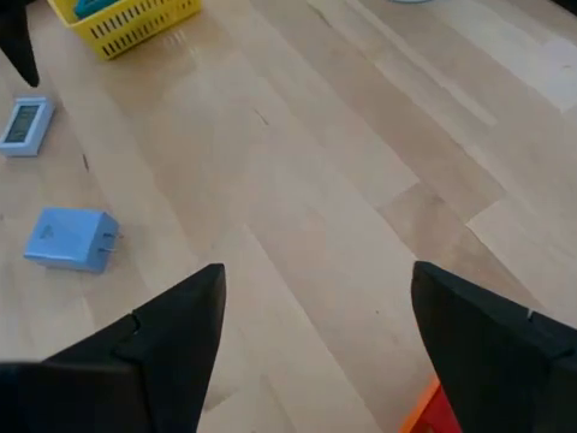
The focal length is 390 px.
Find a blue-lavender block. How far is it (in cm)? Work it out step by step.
Position in the image: (72, 239)
Edges: (68, 267), (75, 210)
Size in the image = √((75 − 68)² + (267 − 210)²) = 57 px
Real size ≈ 4.6 cm
Distance = focal length × real size / size in the image = 390 × 4.6 / 57 = 31.5 cm
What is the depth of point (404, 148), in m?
0.338
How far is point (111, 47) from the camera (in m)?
0.415
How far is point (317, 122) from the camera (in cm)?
36.0
